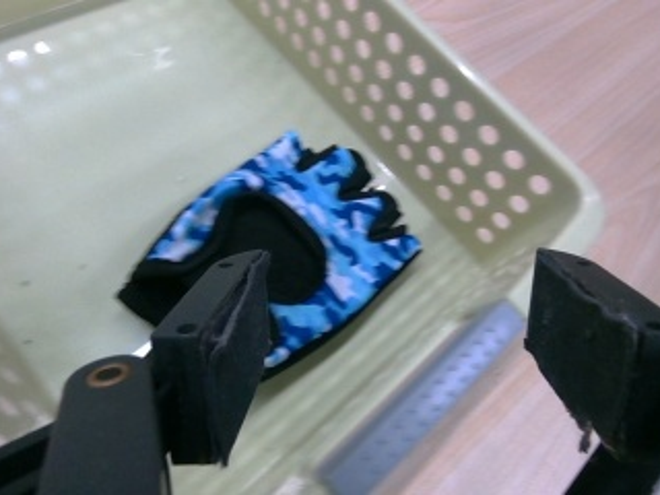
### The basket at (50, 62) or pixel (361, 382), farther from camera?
That's the basket at (50, 62).

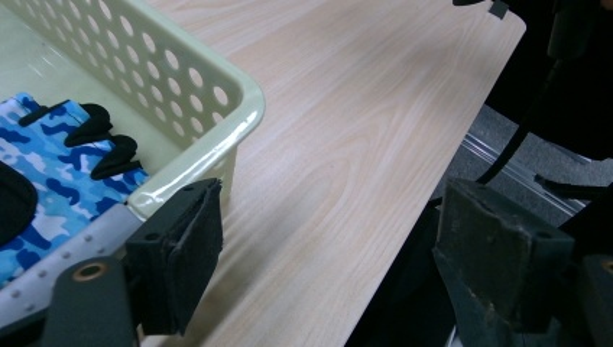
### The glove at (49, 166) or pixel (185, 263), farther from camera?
That's the glove at (49, 166).

